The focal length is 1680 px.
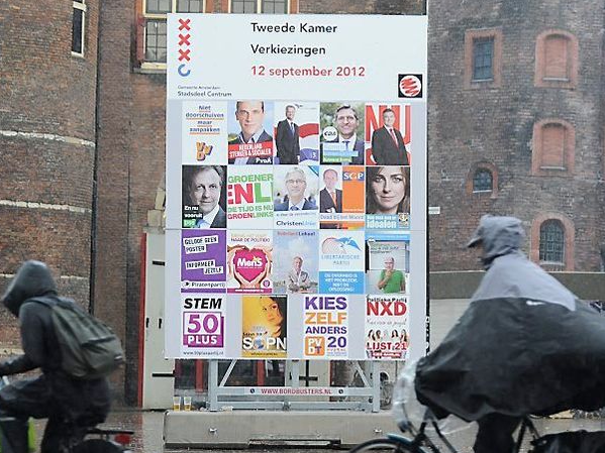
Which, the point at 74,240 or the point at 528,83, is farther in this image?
the point at 528,83

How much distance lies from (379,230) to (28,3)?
580 inches

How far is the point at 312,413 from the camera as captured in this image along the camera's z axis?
1908 cm

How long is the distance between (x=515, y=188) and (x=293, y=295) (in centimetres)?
2457

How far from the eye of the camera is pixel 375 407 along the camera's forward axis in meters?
19.3

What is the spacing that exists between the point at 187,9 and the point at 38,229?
634cm

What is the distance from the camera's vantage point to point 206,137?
18764mm

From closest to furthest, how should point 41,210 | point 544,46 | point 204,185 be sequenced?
point 204,185 → point 41,210 → point 544,46

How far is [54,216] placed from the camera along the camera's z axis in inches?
1262

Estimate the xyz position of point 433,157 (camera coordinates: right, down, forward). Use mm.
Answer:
(3406, -1784, 43701)

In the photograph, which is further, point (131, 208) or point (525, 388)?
point (131, 208)

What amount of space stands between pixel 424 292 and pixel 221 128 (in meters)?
2.96

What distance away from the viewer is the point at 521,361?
8769mm

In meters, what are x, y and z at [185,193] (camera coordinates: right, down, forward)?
(-1.31, -0.37, 18.74)

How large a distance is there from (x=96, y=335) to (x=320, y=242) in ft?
33.2

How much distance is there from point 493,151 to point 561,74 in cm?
259

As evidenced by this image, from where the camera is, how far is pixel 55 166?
32076mm

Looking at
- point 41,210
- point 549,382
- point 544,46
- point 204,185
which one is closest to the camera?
point 549,382

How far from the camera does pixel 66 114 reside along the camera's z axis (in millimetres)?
32267

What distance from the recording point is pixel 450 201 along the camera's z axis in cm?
4398

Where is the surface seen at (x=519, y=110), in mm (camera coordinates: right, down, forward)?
(5491, -2941, 42688)

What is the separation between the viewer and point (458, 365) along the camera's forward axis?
8889mm

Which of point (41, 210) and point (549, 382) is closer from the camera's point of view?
point (549, 382)
